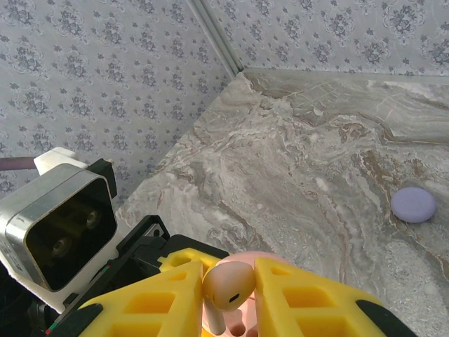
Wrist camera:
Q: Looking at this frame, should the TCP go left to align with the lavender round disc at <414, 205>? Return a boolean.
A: false
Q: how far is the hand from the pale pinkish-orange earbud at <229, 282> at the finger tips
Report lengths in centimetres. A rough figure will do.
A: That's about 1 centimetre.
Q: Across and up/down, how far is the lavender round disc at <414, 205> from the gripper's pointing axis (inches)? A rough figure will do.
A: Go 10 inches right and 5 inches down.
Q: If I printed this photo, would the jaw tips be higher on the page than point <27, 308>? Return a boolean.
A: True.
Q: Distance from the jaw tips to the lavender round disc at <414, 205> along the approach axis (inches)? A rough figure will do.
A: Approx. 9 inches.
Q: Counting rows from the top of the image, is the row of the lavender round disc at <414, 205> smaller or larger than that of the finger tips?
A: The row number is smaller for the lavender round disc at <414, 205>.
